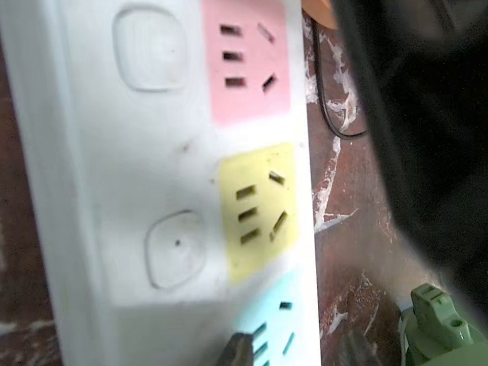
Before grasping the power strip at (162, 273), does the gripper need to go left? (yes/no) yes
